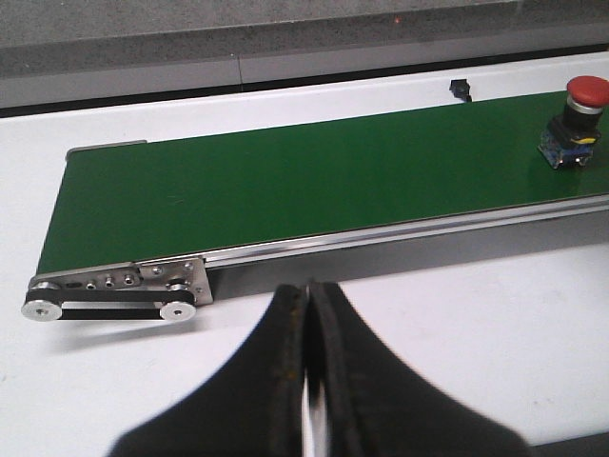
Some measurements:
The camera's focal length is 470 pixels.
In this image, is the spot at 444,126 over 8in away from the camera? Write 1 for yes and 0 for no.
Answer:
1
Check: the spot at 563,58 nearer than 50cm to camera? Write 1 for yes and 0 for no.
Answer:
0
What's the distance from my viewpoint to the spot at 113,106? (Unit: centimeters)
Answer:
63.7cm, roughly.
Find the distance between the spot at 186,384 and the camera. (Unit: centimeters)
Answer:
Its depth is about 37.0cm.
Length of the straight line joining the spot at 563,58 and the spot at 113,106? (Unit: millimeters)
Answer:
Approximately 638mm.
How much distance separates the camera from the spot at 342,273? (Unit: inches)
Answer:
Depth: 17.2in.
